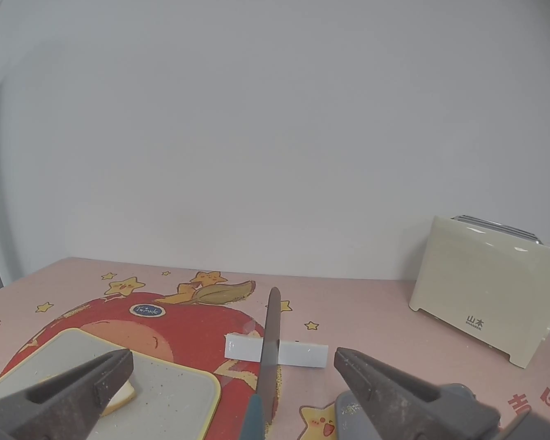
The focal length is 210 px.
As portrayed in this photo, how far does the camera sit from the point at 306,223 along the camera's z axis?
41.3 centimetres

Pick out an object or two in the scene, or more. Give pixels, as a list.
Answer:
- knife [263,359]

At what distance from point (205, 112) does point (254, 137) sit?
4.33 inches

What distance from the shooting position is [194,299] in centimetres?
32.8

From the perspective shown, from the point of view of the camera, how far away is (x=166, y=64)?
0.363 metres

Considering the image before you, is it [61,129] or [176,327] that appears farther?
[61,129]

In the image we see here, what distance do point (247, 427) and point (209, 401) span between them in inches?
3.18

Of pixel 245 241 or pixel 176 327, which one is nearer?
pixel 176 327

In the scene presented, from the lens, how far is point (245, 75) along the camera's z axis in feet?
1.204

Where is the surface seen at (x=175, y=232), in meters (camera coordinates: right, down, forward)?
(-0.215, 0.024, 0.430)

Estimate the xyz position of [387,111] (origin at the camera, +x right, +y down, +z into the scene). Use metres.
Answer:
(0.215, -0.203, 0.368)

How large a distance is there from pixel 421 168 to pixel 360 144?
13.2 centimetres

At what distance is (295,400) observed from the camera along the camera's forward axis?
6.35 inches

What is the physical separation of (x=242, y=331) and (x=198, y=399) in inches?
4.49

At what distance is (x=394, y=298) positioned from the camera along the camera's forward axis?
1.163 feet

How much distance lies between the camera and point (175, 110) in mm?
383

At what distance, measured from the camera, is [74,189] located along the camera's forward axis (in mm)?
424
